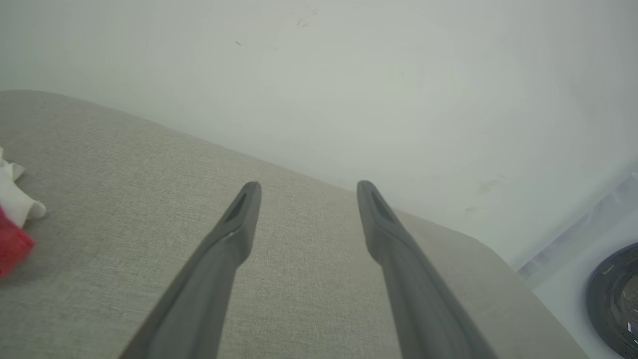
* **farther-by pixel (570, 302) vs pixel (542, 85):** 24.9cm
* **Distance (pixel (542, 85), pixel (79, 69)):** 112.3cm
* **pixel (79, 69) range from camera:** 49.2cm
